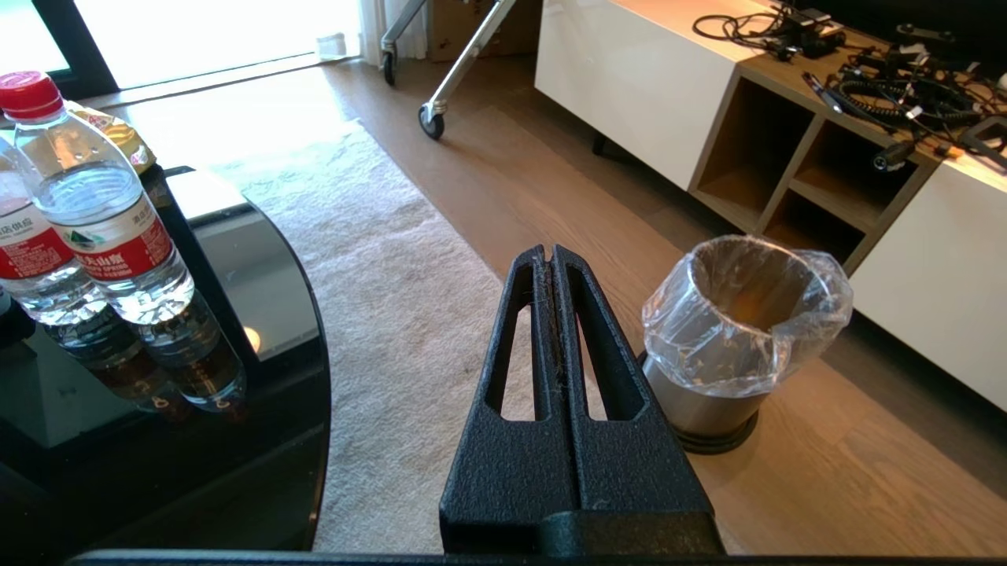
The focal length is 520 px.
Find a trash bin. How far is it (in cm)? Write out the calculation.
Pixel: (740, 329)
Edge pixels: (669, 273), (786, 377)
Size in pixels = √((786 − 669)² + (377 − 273)²) = 157 px
Physical size ≈ 21.3 cm
Distance from the camera = focal length × physical size ÷ size in pixels = 520 × 21.3 ÷ 157 = 70.5 cm
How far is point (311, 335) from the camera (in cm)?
42.3
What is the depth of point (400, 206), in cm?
127.5
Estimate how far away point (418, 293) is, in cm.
108.0
